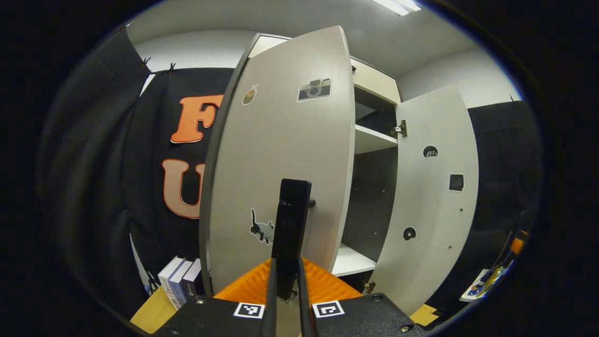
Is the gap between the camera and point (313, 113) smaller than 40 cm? Yep.
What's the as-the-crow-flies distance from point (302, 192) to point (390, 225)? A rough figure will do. 45 cm.
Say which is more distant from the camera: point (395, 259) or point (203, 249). Point (395, 259).
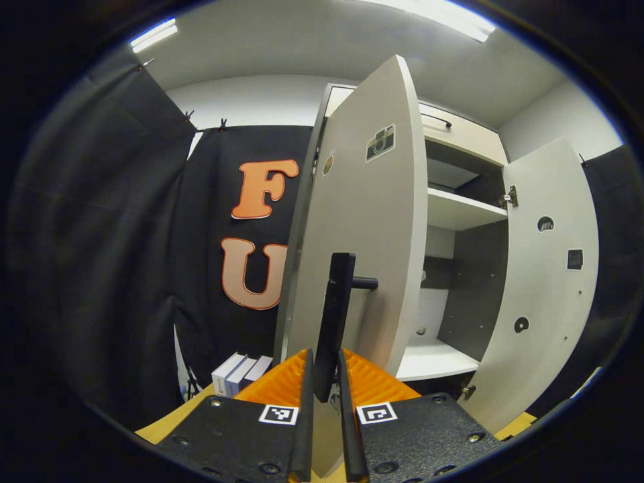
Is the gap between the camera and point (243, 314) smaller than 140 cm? Yep.
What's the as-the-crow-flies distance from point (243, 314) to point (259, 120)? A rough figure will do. 131 cm.
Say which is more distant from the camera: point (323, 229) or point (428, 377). Point (428, 377).
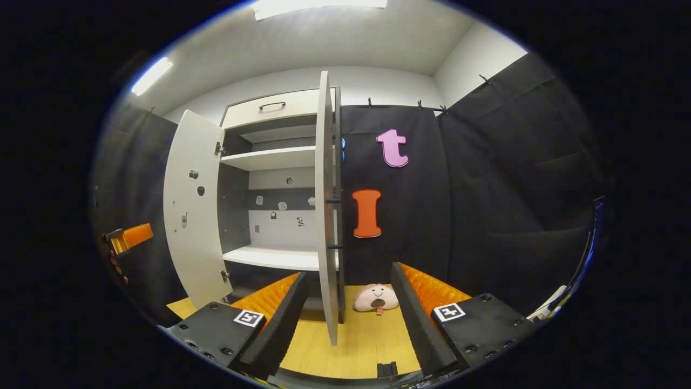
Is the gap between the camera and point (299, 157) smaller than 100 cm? Yep.
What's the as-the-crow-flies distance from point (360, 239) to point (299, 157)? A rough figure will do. 67 cm.
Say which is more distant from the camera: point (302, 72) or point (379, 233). Point (302, 72).
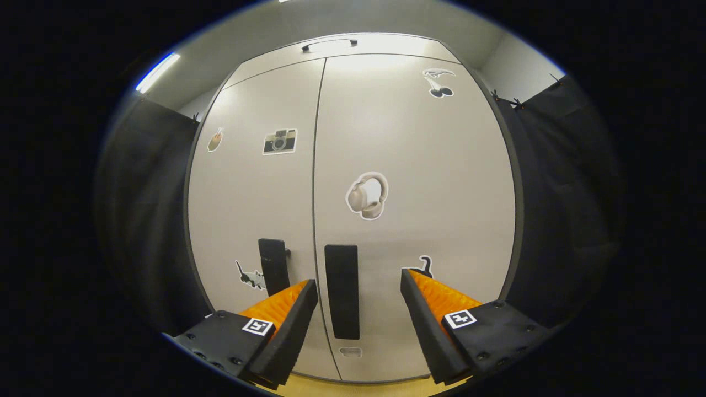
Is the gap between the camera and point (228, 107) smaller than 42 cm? Yep.
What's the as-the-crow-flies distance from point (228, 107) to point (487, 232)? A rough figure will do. 48 cm.
